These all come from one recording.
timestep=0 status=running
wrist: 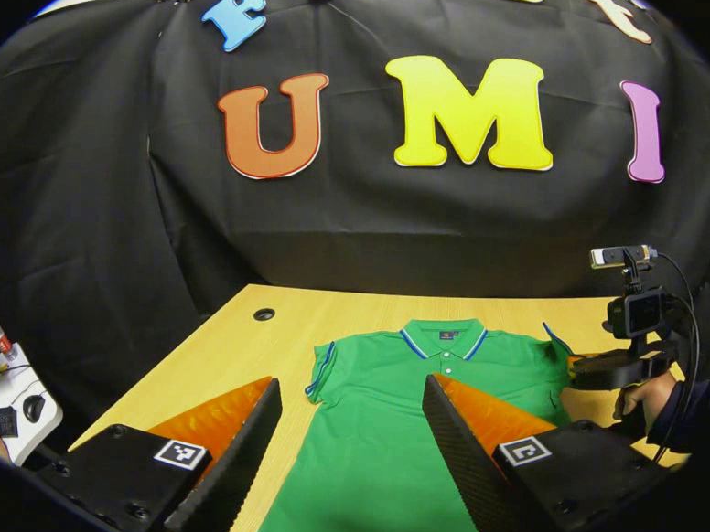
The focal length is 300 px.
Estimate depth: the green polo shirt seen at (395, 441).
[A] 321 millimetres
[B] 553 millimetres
[A]

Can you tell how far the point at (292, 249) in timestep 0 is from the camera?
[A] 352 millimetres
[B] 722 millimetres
[B]

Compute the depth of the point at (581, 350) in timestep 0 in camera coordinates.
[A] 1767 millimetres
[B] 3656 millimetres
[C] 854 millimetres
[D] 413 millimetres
[D]

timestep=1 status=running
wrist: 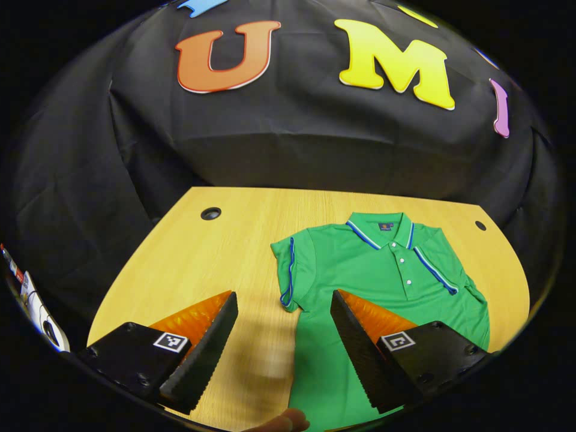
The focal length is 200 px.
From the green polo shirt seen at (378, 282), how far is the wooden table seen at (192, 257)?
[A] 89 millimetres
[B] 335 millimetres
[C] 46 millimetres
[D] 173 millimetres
[B]

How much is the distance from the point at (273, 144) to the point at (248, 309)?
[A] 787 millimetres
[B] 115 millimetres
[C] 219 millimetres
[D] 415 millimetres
[D]

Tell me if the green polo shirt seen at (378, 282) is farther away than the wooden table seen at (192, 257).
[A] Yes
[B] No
[B]

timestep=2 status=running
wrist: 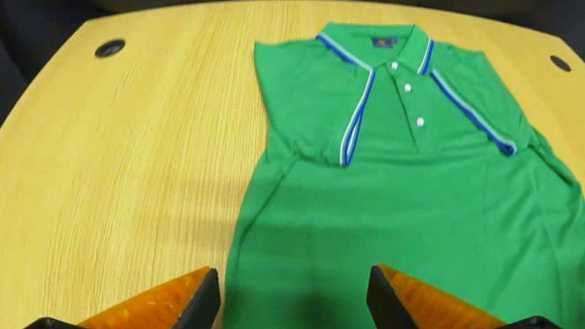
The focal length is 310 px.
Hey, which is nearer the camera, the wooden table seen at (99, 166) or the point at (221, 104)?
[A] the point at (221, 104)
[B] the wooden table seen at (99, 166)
[B]

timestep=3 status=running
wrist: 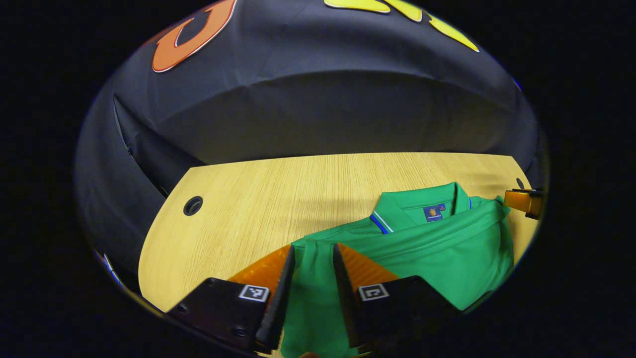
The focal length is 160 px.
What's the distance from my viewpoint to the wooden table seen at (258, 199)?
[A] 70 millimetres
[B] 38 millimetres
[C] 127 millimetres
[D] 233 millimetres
[D]

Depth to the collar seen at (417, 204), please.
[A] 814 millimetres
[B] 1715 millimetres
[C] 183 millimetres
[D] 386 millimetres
[C]

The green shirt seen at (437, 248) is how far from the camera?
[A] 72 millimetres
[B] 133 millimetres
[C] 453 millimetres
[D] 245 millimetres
[B]

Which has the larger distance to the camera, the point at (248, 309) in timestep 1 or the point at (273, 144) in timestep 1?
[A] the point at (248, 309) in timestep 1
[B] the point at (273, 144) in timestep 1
[B]

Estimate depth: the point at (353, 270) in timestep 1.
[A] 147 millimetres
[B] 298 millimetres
[B]

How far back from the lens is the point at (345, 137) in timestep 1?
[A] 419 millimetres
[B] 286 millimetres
[A]

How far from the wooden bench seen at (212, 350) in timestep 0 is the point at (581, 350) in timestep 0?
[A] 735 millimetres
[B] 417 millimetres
[A]

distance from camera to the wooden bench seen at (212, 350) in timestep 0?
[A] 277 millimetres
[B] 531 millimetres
[B]

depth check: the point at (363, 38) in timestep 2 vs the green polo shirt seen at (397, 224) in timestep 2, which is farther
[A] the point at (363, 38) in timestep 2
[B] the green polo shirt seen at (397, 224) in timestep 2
[A]

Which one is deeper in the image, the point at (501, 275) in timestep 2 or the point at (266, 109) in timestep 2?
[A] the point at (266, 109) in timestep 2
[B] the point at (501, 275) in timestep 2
[A]

